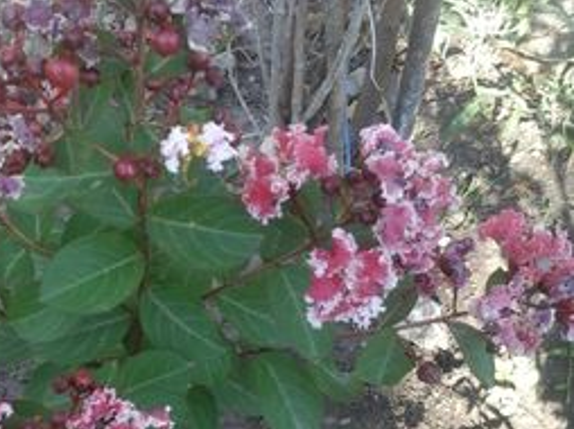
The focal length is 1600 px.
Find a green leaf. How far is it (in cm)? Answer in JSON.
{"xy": [204, 231], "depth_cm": 91.4}
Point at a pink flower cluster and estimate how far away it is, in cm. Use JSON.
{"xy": [407, 197], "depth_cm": 93.5}
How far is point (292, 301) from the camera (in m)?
0.945
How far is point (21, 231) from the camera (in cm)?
100.1
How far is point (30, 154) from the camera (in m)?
0.913
